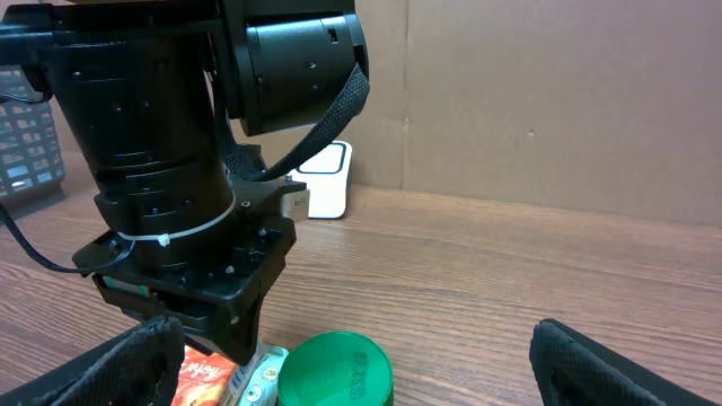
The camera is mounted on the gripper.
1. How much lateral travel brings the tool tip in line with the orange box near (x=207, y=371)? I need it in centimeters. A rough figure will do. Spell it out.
ten centimetres left
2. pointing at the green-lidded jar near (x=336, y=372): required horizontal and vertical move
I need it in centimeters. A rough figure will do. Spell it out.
one centimetre left and ten centimetres down
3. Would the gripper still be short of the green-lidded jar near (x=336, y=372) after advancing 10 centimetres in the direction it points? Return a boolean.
false
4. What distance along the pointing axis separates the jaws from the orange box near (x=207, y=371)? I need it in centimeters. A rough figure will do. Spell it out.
eleven centimetres
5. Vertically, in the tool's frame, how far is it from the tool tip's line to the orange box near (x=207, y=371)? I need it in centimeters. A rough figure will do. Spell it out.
fourteen centimetres down
